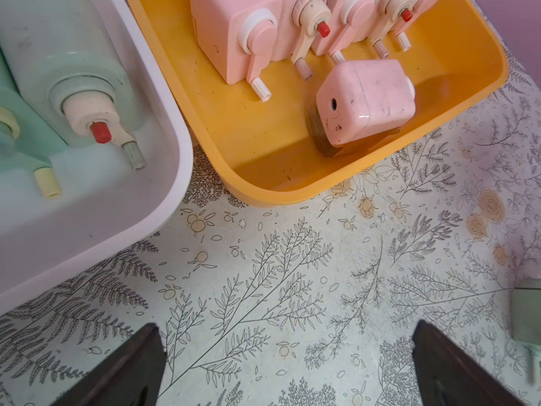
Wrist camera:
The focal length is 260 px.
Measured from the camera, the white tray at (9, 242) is 18 centimeters away.
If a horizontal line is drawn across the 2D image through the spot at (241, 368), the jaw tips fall above it.
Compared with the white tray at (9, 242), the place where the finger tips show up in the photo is lower.
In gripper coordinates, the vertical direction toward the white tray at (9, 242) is down.
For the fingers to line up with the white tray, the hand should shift 20 centimeters to the left.
